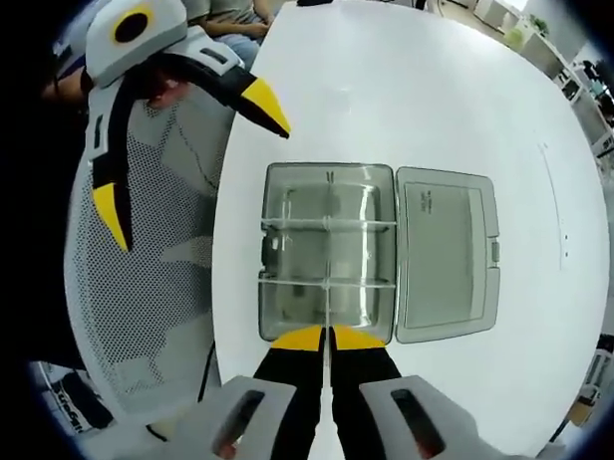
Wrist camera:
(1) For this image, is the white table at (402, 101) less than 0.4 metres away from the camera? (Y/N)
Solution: Y.
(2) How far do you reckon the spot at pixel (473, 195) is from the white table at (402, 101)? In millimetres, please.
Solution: About 169 millimetres.
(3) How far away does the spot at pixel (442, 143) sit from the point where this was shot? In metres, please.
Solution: About 0.220 metres.
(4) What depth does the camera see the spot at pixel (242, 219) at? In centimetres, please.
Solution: About 23.6 centimetres.
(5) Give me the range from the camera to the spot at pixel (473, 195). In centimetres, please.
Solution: About 16.8 centimetres.
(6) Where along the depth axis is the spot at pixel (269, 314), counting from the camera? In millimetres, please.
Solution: About 174 millimetres.
